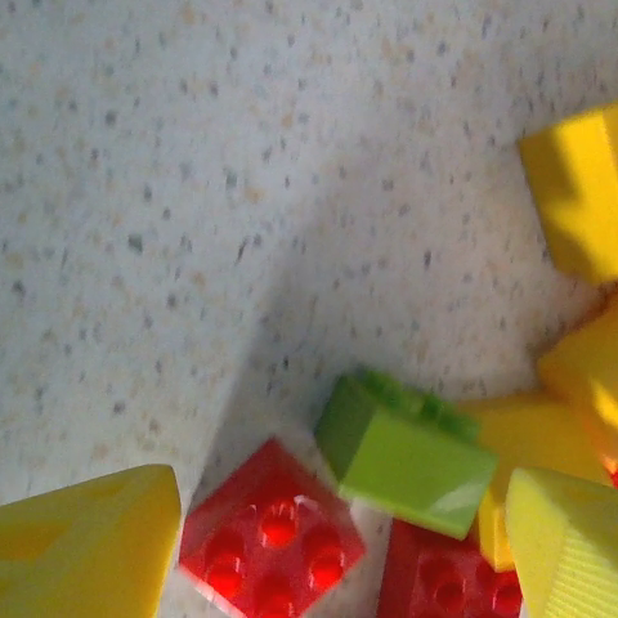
[INFO] gripper opening for the green brick: 2.9 cm
[INFO] the green brick estimated length: 4.2 cm
